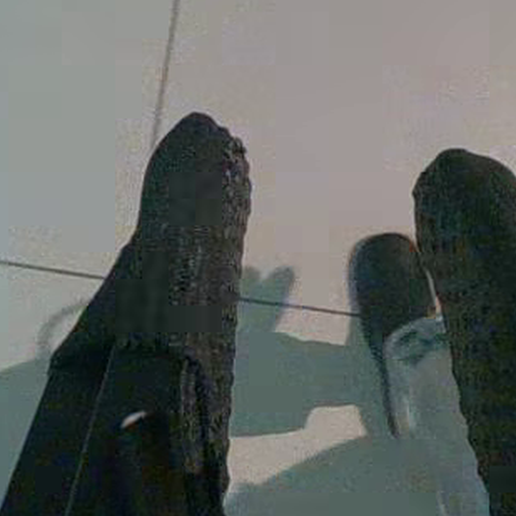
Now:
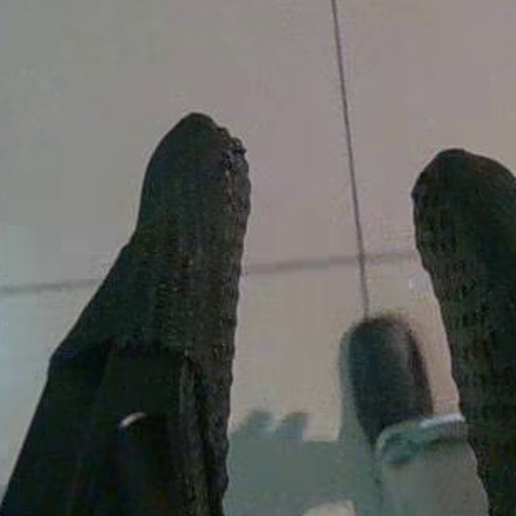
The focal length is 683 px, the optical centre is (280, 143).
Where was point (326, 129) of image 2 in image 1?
[128, 149]
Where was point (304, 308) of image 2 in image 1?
[59, 312]
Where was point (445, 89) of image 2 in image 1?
[249, 139]
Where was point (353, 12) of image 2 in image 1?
[185, 45]
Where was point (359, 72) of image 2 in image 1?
[175, 103]
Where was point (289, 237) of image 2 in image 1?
[65, 242]
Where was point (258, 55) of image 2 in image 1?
[87, 64]
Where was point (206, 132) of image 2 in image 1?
on the gripper
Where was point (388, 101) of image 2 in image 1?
hidden
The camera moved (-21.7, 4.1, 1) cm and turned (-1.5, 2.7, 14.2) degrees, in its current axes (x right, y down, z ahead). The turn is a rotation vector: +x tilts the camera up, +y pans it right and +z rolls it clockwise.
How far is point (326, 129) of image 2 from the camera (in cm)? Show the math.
In image 1: (128, 149)
Lens distortion: small
With the camera's turn undone = (128, 149) rotated by (1.5, -2.7, -14.2) degrees = (98, 173)
Shift in x = 98 - 326 = -228 px
Pixels from centre = 98 - 280 = -182 px
Depth = (focal length × move right - pixels from centre × move ahead) / shift = (683 × (-21.7) - (-182) × 1) / (-228) = (-14821.1 - (-182)) / (-228) = -14639.1 / (-228) = 64.2 cm
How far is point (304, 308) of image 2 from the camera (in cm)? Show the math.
In image 1: (59, 312)
Lens distortion: small
With the camera's turn undone = (59, 312) rotated by (1.5, -2.7, -14.2) degrees = (72, 349)
Shift in x = 72 - 304 = -232 px
Pixels from centre = 72 - 280 = -208 px
Depth = (focal length × move right - pixels from centre × move ahead) / shift = (683 × (-21.7) - (-208) × 1) / (-232) = (-14821.1 - (-208)) / (-232) = -14613.1 / (-232) = 63.0 cm
